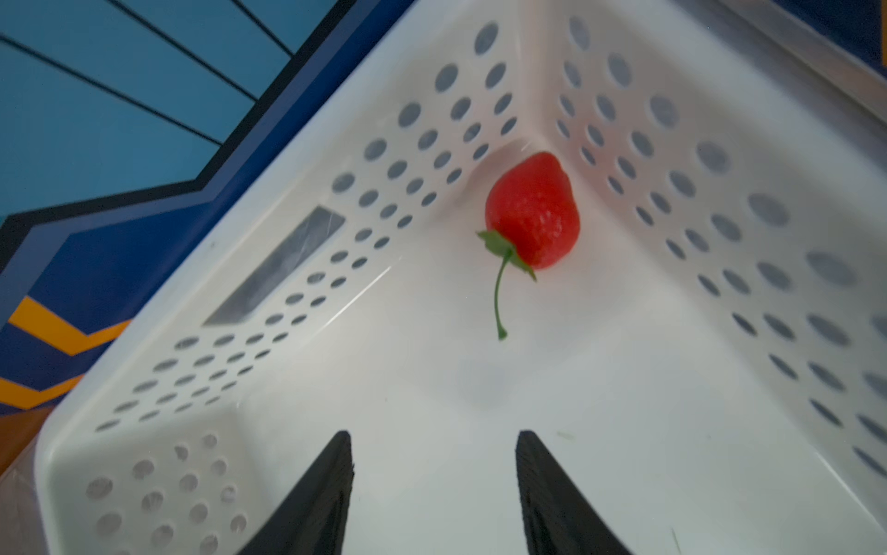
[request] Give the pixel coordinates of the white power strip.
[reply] I'd need a view that shows the white power strip, and this one doesn't.
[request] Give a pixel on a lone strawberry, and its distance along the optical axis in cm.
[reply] 533,212, 11.9 cm
